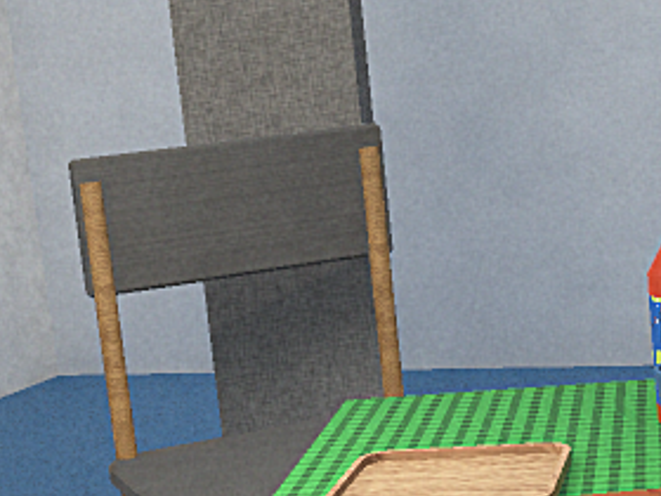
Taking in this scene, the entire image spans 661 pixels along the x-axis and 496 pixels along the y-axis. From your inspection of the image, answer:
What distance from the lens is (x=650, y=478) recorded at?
123.5 cm

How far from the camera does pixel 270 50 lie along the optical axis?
2655mm

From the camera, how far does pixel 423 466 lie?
1325 mm

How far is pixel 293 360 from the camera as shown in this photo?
2.716m
